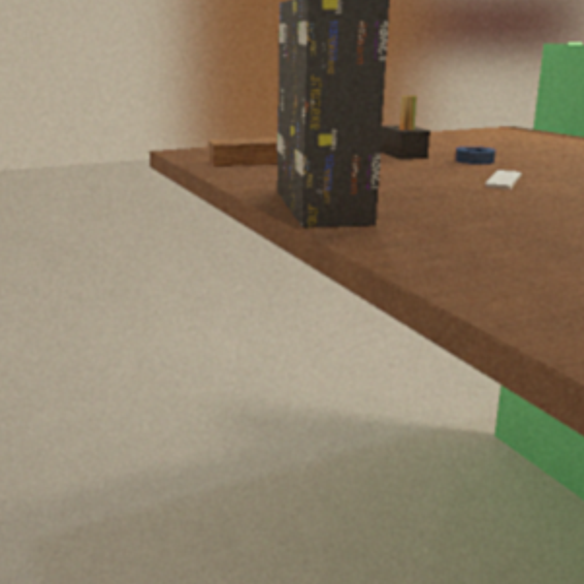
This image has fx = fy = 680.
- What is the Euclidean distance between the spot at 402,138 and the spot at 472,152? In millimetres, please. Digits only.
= 105
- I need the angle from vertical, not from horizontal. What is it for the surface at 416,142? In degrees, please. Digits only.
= 0
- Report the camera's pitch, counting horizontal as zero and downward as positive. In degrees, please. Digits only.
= 21
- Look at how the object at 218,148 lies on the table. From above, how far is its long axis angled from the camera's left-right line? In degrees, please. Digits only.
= 15
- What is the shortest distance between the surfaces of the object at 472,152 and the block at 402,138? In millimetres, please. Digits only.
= 40
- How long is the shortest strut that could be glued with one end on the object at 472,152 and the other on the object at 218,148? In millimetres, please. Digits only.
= 265
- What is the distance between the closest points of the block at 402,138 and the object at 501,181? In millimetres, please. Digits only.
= 142
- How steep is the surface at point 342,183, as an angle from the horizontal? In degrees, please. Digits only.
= 90
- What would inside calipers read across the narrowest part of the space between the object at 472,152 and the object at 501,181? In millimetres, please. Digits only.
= 73
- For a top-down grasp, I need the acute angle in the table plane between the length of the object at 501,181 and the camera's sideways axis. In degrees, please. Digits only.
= 65
